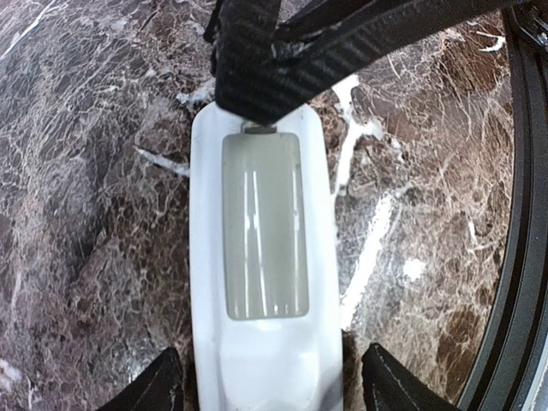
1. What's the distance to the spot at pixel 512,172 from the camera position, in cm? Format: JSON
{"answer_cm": 12.7}
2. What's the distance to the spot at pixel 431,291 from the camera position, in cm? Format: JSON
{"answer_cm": 10.8}
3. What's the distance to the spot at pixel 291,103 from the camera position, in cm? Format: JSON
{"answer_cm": 6.4}
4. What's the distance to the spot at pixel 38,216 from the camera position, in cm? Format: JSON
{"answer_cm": 10.5}
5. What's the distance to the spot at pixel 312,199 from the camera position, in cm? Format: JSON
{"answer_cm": 9.3}
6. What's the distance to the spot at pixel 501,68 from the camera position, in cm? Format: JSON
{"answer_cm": 14.9}
